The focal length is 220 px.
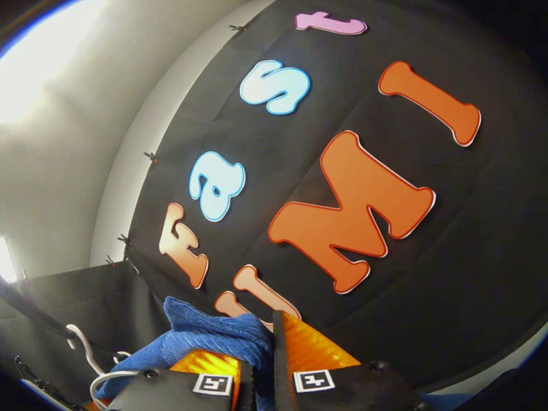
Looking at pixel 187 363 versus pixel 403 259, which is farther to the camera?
pixel 403 259

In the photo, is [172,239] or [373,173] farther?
[172,239]

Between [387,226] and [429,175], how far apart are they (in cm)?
18.5

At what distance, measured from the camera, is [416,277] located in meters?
0.465

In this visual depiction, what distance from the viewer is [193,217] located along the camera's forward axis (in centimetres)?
76.8

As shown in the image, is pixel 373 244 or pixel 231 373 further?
pixel 373 244

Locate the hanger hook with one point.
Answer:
(88,352)

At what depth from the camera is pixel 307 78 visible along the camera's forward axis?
0.578 metres

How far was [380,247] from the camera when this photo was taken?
0.500 m

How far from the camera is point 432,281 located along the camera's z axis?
0.444 m

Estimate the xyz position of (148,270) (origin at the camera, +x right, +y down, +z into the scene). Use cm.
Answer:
(-55.7, 32.5, 81.7)

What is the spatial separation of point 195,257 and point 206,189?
11.23 inches

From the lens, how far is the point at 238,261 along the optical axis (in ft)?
2.195

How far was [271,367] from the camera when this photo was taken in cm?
7.3

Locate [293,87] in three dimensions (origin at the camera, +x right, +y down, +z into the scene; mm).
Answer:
(68, -426, 602)

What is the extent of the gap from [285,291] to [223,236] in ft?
0.942

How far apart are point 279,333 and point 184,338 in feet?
0.165

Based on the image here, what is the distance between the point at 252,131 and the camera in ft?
2.231
